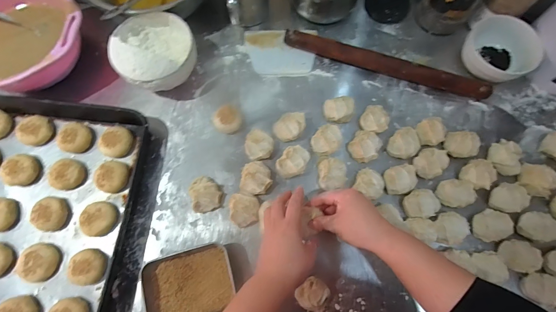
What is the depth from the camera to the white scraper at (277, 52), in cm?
58.9
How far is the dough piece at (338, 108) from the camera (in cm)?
53.6
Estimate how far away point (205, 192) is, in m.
0.47
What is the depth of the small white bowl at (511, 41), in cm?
55.9
